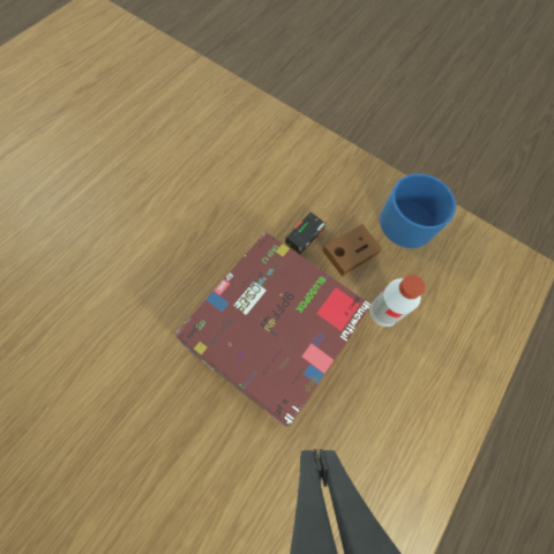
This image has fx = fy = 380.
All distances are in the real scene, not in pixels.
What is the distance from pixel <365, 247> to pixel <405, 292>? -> 0.16 m
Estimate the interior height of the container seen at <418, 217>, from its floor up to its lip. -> 0.07 m
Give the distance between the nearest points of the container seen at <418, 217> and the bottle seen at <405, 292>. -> 0.10 m
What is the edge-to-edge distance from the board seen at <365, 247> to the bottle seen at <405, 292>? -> 0.06 m
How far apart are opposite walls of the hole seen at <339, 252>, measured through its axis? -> 0.02 m
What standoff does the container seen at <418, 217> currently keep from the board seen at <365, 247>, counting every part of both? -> 0.03 m
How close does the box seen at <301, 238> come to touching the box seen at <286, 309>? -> 0.04 m
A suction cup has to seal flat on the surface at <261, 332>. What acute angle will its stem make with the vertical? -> 0°
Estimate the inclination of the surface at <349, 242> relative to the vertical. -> 89°
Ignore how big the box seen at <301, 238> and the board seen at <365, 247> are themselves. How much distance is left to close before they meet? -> 0.02 m
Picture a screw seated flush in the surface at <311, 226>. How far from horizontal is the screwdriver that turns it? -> 89°
